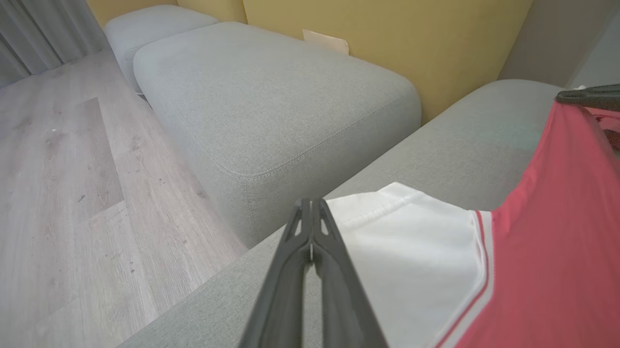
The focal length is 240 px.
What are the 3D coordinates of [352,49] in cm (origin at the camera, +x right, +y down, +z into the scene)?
(14.2, -44.3, 76.6)

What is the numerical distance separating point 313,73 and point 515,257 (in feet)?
1.879

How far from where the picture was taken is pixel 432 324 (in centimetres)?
20.1

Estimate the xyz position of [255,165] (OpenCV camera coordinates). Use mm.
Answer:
(-99, -35, 434)

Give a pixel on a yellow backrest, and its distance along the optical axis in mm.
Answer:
(387, 34), 649 mm

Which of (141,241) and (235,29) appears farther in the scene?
(235,29)

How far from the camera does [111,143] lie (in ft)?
3.787

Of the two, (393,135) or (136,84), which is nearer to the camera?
(393,135)

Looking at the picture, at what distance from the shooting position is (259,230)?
47.2 centimetres

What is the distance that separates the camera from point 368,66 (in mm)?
653

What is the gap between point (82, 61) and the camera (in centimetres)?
222.4

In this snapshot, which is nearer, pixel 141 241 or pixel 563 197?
pixel 563 197

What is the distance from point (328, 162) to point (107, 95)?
187.4 cm

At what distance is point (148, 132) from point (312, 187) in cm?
112.1

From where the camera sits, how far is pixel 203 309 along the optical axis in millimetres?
252

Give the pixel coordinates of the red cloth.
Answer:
(548, 270)

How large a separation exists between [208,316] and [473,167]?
0.381 m

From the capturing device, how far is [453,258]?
0.225 meters

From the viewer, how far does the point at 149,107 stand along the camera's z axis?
1390mm
